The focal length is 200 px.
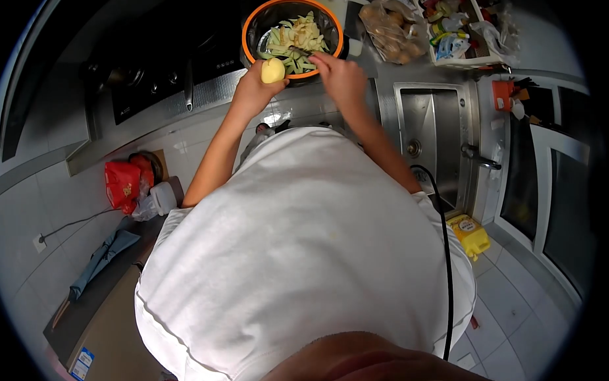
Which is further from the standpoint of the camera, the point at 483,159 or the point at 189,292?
the point at 483,159

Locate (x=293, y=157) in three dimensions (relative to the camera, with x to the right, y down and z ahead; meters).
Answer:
(-0.019, -0.057, 0.353)

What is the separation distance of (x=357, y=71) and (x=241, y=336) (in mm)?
437

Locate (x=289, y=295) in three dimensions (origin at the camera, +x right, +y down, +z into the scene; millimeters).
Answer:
(-13, 100, 175)

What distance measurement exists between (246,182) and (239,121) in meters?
0.126

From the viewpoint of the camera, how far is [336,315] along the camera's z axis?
0.506 feet

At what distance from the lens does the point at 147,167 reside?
119.9cm

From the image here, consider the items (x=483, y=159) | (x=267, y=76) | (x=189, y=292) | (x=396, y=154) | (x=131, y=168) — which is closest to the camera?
(x=189, y=292)

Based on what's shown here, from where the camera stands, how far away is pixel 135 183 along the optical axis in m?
1.117

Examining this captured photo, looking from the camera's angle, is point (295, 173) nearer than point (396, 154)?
Yes

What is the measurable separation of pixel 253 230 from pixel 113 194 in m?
1.411

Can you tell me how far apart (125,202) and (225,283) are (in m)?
1.484

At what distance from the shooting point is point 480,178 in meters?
0.750

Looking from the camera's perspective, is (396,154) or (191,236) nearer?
(191,236)

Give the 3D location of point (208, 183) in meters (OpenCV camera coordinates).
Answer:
(-0.185, -0.014, 0.362)

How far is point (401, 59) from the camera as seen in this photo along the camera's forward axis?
589mm

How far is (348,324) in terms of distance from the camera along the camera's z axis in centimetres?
14.7

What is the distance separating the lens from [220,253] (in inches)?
8.23

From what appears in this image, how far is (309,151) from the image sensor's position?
0.367m

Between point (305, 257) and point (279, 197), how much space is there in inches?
3.56

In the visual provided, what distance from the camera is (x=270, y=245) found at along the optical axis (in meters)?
0.218

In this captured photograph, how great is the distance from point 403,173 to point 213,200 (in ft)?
1.167

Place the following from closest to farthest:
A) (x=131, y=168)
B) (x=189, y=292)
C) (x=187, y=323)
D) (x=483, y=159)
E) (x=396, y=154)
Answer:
(x=187, y=323)
(x=189, y=292)
(x=396, y=154)
(x=483, y=159)
(x=131, y=168)
